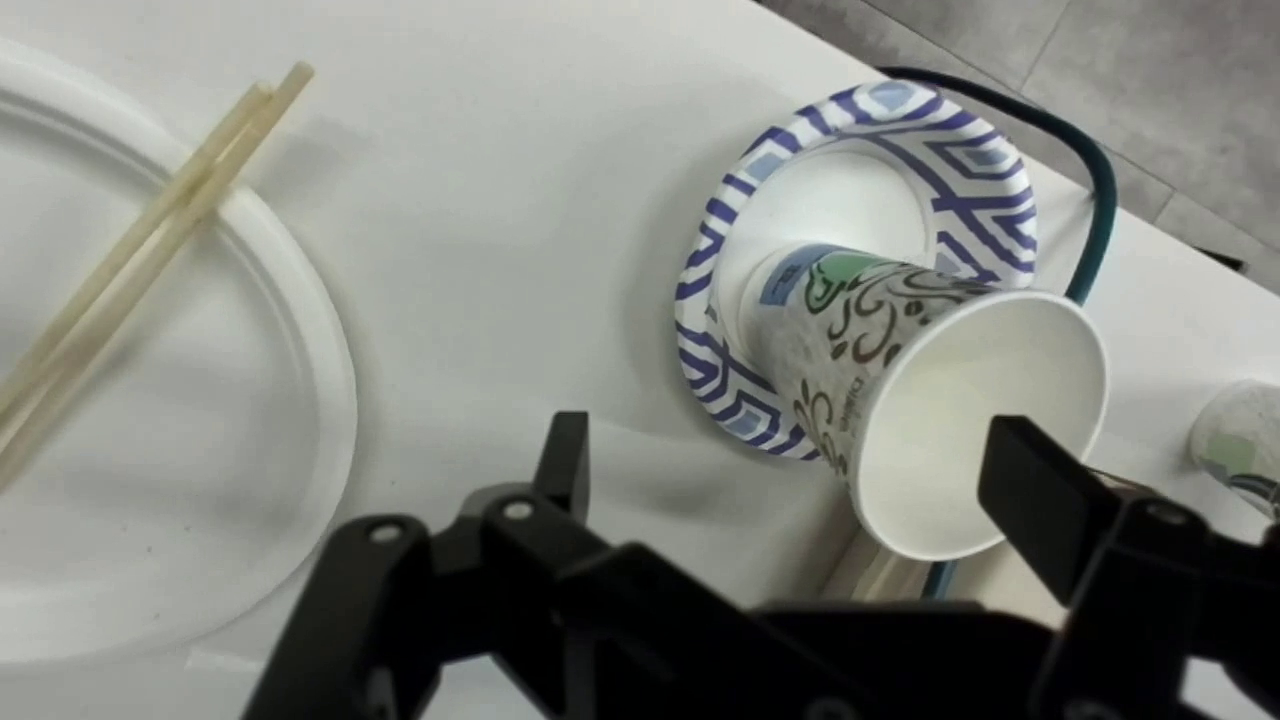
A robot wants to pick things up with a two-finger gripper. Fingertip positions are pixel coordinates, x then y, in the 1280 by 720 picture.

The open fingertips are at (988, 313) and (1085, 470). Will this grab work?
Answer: No

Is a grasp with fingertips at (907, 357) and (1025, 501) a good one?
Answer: No

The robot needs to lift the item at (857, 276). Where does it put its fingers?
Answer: [[886, 254], [1007, 433]]

